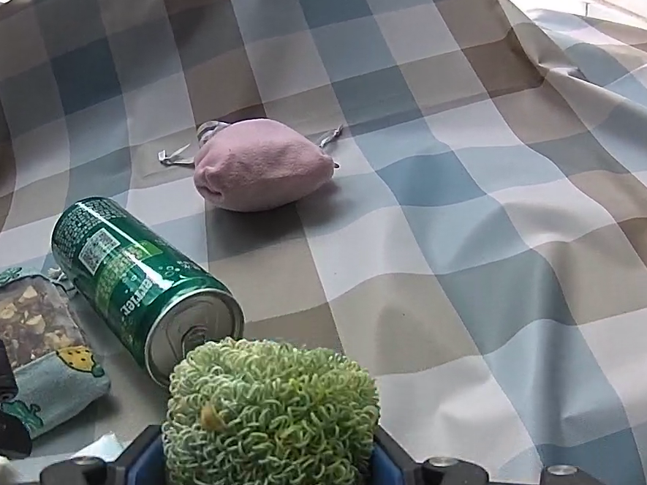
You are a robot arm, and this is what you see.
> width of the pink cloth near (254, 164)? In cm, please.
Around 9.0 cm
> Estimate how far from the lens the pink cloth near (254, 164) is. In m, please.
Around 0.336 m
